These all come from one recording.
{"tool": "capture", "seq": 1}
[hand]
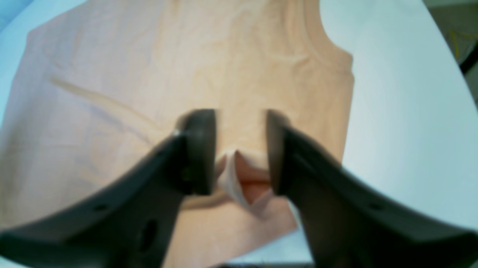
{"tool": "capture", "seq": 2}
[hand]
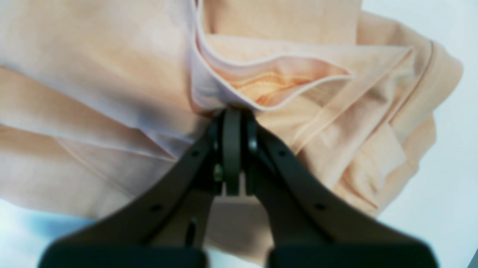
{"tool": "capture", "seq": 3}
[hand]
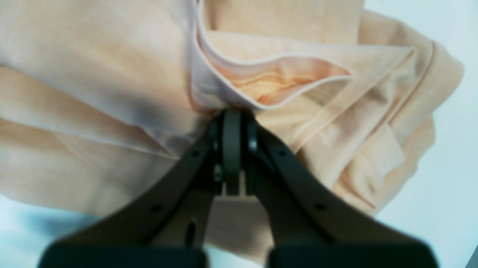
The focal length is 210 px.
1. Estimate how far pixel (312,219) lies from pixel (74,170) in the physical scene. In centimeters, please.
14.1 centimeters
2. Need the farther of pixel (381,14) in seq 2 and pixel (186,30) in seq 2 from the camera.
Pixel (381,14) in seq 2
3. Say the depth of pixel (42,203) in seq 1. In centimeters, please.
30.9 centimeters
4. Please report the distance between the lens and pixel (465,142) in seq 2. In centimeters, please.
17.0 centimeters
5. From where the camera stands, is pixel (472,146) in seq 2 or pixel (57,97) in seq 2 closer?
Pixel (57,97) in seq 2
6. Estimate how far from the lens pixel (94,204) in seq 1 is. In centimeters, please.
5.6 centimeters
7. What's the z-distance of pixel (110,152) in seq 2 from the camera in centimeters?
11.6 centimeters
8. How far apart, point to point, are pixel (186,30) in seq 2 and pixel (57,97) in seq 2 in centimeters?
7.8 centimeters
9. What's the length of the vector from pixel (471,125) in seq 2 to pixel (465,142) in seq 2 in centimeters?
1.5 centimeters
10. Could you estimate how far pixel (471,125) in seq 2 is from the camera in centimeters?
16.7 centimeters
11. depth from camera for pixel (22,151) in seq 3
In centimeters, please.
12.0 centimeters
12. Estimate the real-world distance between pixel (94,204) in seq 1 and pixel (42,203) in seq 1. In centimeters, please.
37.4 centimeters
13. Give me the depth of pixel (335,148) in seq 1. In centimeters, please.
20.5 centimeters
